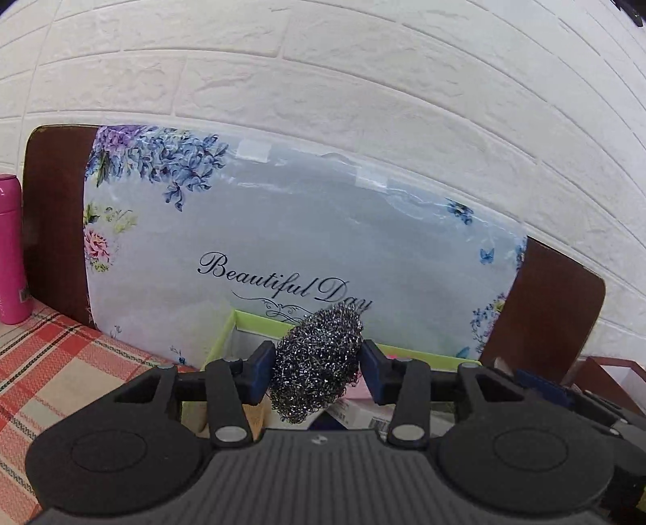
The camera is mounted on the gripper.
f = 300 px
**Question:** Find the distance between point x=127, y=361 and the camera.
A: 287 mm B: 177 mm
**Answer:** A

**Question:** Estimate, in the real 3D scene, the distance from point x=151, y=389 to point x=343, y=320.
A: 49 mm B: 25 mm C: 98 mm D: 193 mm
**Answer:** C

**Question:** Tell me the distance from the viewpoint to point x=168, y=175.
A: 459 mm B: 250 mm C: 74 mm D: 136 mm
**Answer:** B

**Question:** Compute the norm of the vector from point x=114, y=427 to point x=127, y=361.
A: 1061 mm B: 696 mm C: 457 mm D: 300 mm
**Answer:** D

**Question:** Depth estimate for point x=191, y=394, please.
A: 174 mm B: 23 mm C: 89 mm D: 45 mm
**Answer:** C

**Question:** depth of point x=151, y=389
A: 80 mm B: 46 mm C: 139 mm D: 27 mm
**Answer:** A

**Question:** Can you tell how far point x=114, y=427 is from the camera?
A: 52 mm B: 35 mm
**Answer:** A

